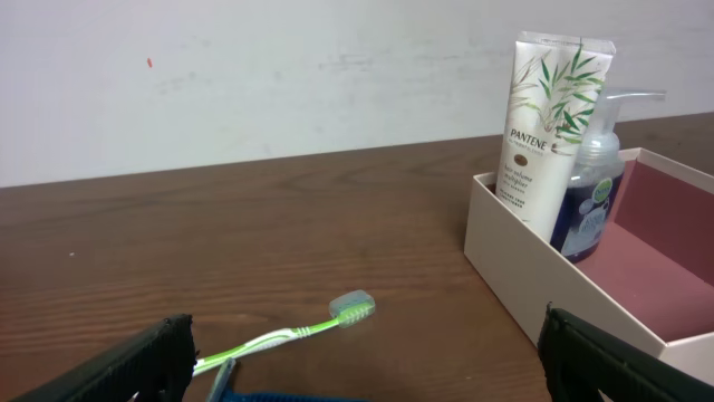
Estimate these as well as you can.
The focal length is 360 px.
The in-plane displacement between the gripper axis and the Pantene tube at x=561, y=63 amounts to 134 millimeters right and 50 millimeters up.
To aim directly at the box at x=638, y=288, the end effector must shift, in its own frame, down.
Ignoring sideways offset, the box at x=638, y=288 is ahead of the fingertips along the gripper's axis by 189 millimeters.
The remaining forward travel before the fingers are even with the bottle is 209 millimeters.
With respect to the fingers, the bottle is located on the right.
